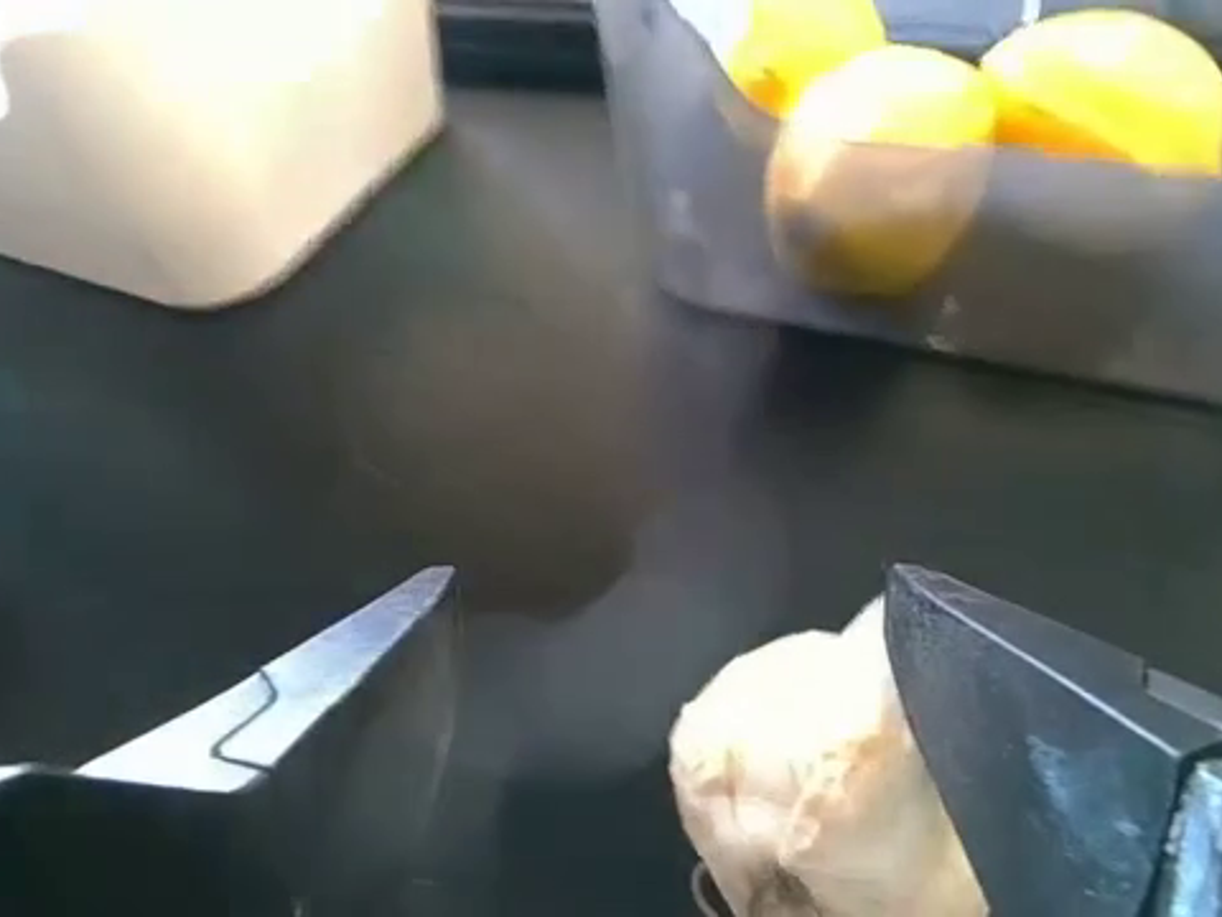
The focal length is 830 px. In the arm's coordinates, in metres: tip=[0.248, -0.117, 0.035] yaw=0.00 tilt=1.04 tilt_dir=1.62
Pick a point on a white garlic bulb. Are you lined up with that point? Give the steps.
White garlic bulb: at (803, 762)
Where the gripper would land if it went straight down: (699, 746)
Error right in the image ≈ 0.013 m
Error up in the image ≈ -0.016 m
Image right, in the arm's axes = (cos(yaw), sin(yaw)) = (cos(0.00), sin(0.00)) = (1.000, 0.000)
Image up, in the arm's axes = (-sin(yaw), cos(yaw)) = (0.000, 1.000)
Move = error right × image right + error up × image up = 0.013 × (1.000, 0.000) + (-0.016) × (0.000, 1.000) = (0.013, -0.016) m
Target = tip + move = (0.248, -0.117) + (0.013, -0.016) = (0.261, -0.133) m
Length of the move = √(0.013² + (-0.016)²) = 0.021 m
Lined up (within 0.02 m)? 0.021 ≥ 0.02, so no
